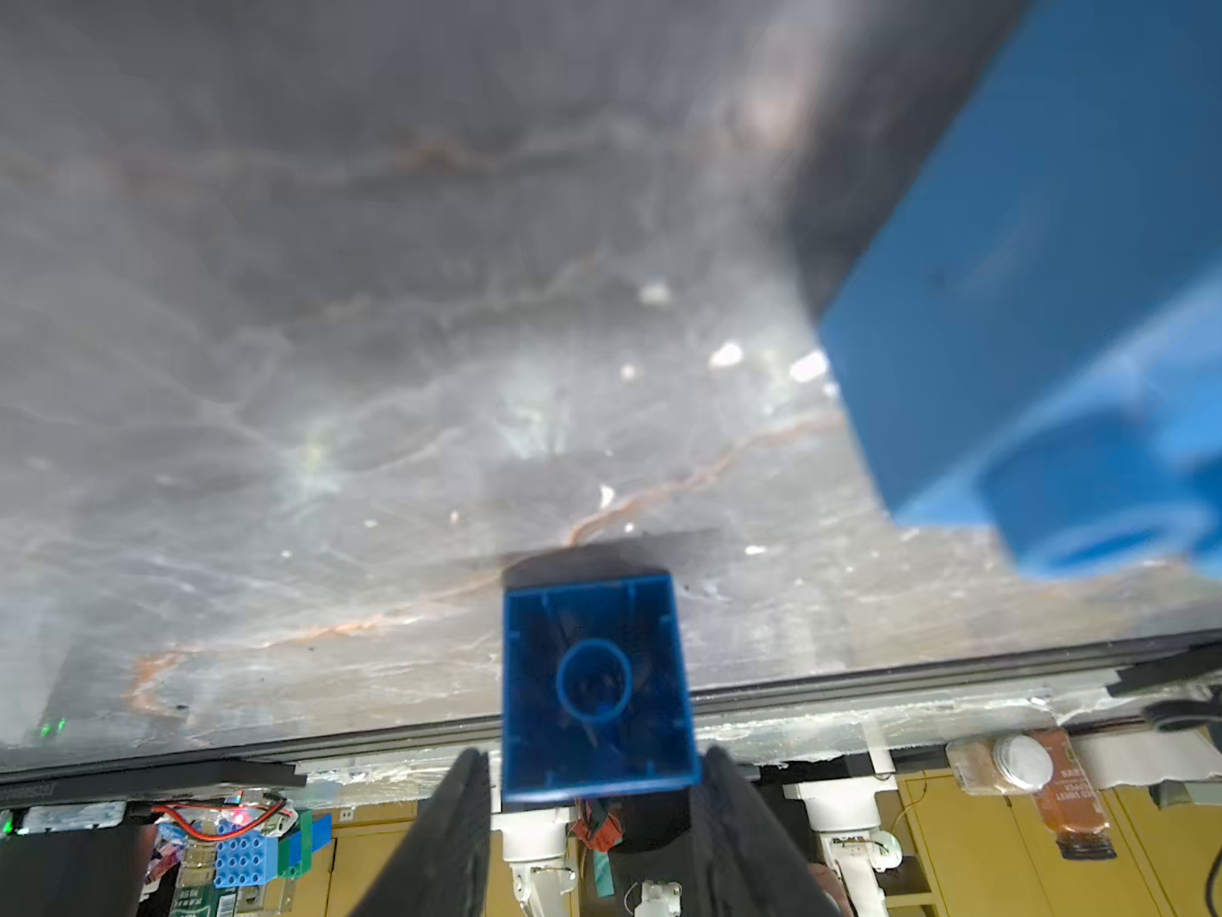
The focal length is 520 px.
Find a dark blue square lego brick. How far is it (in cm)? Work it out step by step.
Pixel: (597, 716)
Endpoints: (504, 698), (685, 680)
Apparent span = √((685 - 504)² + (698 - 680)²) = 182 px
Actual span ≈ 3.0 cm
Distance = focal length × actual span / apparent span = 520 × 3.0 / 182 = 8.6 cm
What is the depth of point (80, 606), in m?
0.087
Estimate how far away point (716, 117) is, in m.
0.033
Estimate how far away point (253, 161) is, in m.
0.033
